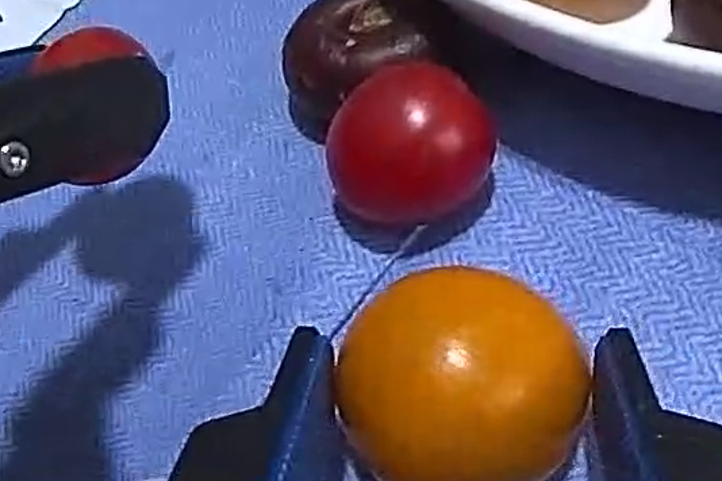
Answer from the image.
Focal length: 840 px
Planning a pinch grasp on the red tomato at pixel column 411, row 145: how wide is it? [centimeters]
3.3 cm
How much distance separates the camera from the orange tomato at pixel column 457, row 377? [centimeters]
10.9 cm
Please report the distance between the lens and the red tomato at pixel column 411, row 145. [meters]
0.152 m
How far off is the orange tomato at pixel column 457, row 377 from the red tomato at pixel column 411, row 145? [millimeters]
53 mm
